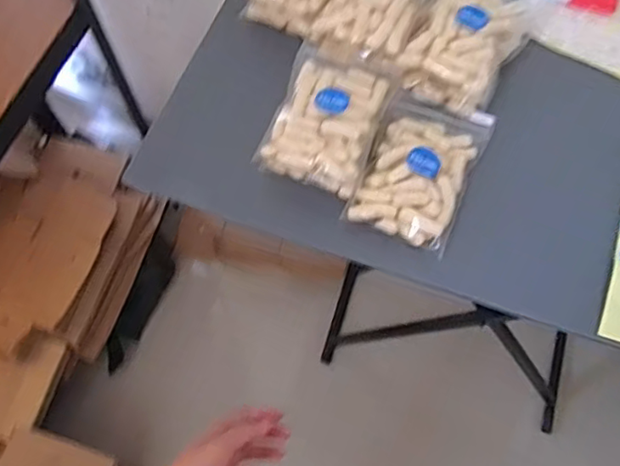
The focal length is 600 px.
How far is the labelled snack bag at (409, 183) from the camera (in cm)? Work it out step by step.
Endpoints: (477, 111), (420, 248)
Physical size ≈ 12.9 cm
Size in pixels = √((477 - 420)² + (248 - 111)²) = 148 px
Depth = focal length × physical size / size in pixels = 600 × 12.9 / 148 = 52.3 cm
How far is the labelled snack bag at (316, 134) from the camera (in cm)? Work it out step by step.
Endpoints: (351, 63), (304, 184)
Physical size ≈ 11.4 cm
Size in pixels = √((351 - 304)² + (184 - 63)²) = 130 px
Depth = focal length × physical size / size in pixels = 600 × 11.4 / 130 = 52.6 cm
